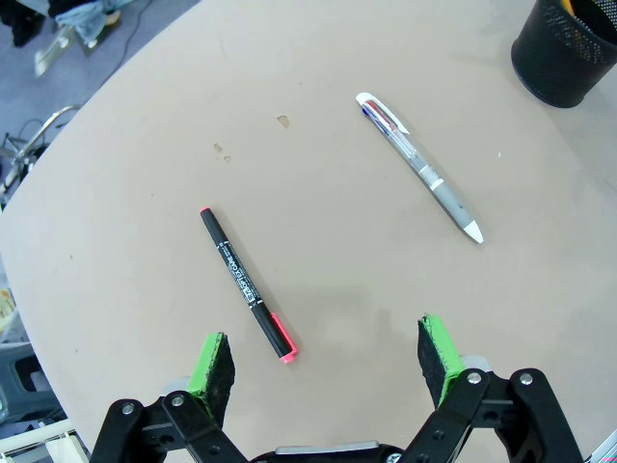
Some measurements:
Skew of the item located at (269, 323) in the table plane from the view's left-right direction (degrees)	57
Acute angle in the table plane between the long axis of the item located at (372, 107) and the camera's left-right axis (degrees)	55
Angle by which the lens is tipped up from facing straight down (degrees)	12
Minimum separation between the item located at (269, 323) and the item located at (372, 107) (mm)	138
